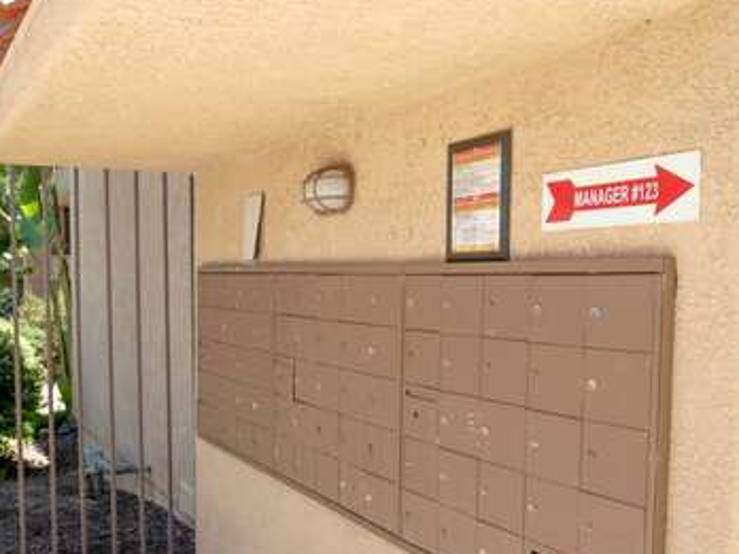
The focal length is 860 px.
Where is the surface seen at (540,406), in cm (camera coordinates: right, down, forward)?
(44, 33, 219)

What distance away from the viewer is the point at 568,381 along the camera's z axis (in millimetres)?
2107

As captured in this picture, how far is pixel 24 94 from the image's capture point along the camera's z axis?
2.82 meters

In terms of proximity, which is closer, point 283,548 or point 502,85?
point 502,85

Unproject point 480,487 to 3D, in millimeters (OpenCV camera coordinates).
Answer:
(319, 602, 2417)

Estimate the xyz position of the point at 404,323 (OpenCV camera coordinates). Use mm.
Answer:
(114, 154, 2788)

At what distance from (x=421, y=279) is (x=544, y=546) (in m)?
0.92

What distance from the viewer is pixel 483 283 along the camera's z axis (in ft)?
7.92

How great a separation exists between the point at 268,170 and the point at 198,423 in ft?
5.16

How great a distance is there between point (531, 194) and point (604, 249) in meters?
0.31

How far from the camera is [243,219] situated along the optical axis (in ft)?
13.8

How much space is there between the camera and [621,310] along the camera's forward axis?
1958mm

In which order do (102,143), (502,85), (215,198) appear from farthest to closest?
1. (215,198)
2. (102,143)
3. (502,85)

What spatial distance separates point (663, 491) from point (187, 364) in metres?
4.99

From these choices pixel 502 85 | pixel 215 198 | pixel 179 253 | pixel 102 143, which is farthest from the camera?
pixel 179 253

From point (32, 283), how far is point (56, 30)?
1294cm

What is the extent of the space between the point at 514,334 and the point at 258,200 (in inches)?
78.5

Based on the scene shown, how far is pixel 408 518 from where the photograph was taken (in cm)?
276

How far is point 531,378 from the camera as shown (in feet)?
7.27

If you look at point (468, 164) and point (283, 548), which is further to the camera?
point (283, 548)

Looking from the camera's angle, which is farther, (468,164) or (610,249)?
(468,164)

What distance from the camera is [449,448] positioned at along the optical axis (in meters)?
2.56

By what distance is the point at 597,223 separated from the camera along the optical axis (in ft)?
6.92
